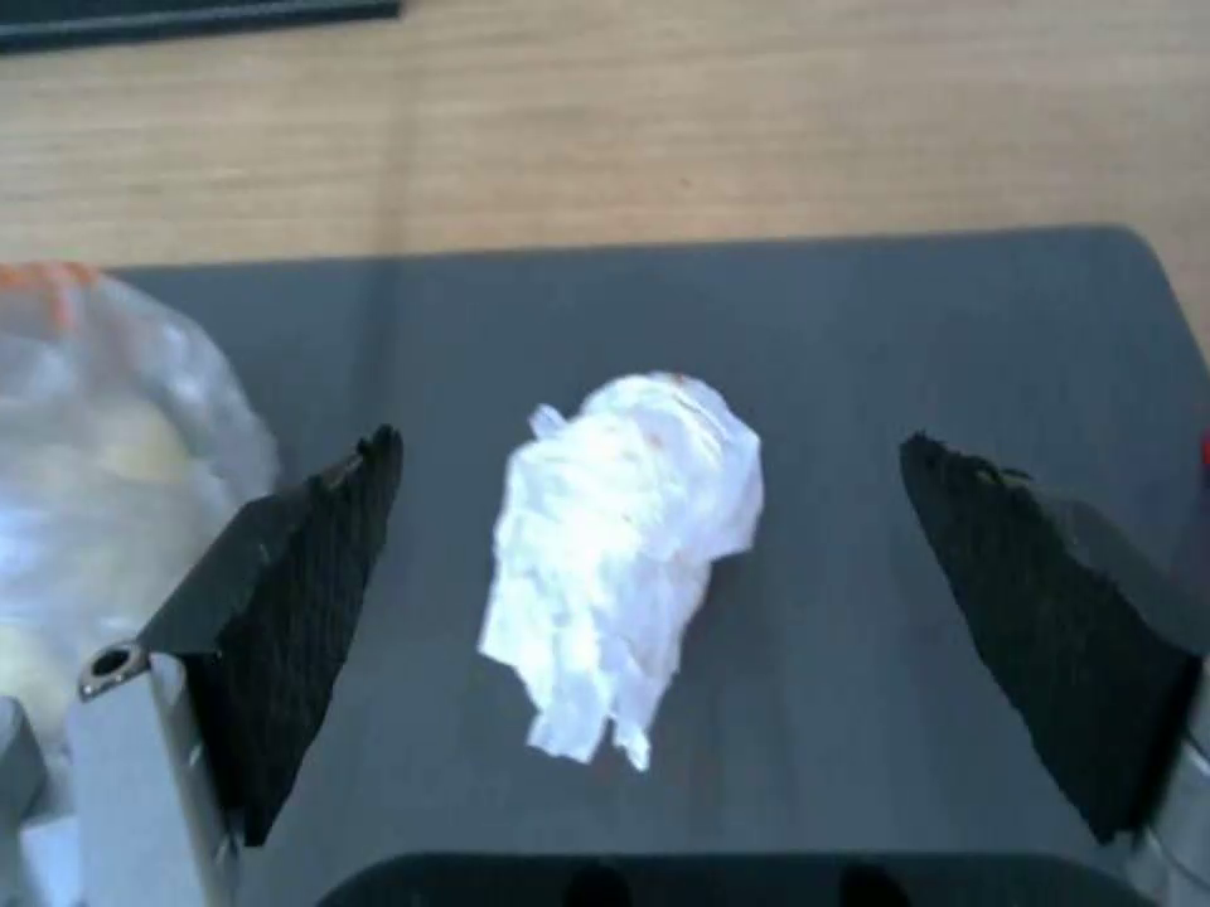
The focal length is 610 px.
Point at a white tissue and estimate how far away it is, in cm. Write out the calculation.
Pixel: (635, 493)
Opposite edges: (502, 510), (699, 602)
Span in the image = √((699 − 502)² + (602 − 510)²) = 217 px
Real span ≈ 5.7 cm
Distance = focal length × real span ÷ span in the image = 610 × 5.7 ÷ 217 = 16.0 cm
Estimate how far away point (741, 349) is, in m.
0.225
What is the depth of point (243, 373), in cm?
21.6
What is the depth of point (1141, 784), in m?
0.074
